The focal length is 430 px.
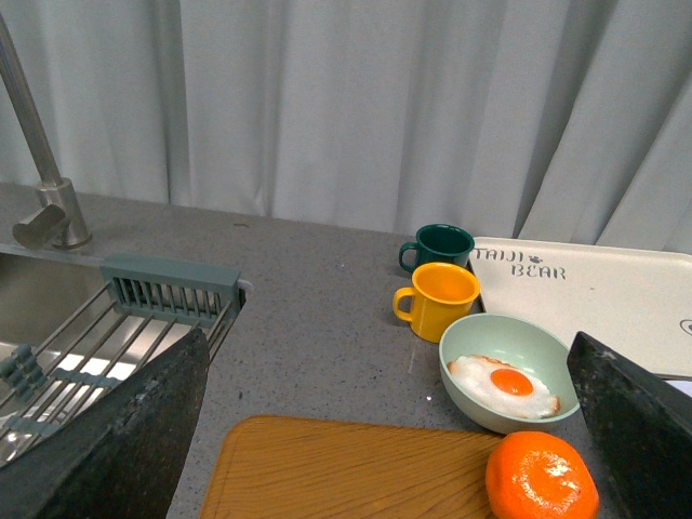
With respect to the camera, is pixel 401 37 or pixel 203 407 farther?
pixel 401 37

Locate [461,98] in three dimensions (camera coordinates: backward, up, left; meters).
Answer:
(-0.582, 0.226, -0.157)

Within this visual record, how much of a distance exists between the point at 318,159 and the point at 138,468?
24.33 inches

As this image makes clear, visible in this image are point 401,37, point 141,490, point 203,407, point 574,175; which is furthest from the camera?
point 574,175

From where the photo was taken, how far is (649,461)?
0.250 feet

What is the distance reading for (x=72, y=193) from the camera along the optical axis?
597 mm

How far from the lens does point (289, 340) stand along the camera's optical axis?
1.596 ft

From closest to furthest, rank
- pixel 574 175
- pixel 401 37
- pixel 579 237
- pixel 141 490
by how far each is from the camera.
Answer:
pixel 141 490, pixel 401 37, pixel 574 175, pixel 579 237

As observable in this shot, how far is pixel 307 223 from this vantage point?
28.45 inches

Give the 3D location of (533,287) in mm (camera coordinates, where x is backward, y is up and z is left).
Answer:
(-594, -29, -260)

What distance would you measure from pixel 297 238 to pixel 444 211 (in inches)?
9.22

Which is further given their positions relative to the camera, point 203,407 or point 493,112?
point 493,112

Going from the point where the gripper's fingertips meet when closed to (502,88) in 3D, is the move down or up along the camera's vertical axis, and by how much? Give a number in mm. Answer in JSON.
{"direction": "up", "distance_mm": 249}

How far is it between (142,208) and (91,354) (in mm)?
282

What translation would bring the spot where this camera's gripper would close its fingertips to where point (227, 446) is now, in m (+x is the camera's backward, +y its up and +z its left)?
(-0.259, -0.133, 0.109)

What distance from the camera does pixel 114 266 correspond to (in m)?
0.588

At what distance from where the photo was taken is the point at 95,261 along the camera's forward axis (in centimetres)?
60.8

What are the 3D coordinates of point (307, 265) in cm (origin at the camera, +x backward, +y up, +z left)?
(-61.6, 0.1, 5.3)

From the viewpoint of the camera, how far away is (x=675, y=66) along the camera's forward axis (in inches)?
20.63

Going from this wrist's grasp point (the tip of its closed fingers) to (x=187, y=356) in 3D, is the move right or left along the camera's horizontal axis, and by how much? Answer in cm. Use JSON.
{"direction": "left", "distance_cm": 4.2}

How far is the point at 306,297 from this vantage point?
55.3 cm

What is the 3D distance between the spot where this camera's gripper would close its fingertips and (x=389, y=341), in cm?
39.9

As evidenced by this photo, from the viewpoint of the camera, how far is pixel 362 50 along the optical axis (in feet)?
1.831

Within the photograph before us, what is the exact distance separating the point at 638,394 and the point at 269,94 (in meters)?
0.637

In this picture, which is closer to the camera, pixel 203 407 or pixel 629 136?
pixel 203 407

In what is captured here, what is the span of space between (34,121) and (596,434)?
25.54 inches

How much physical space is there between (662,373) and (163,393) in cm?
55.7
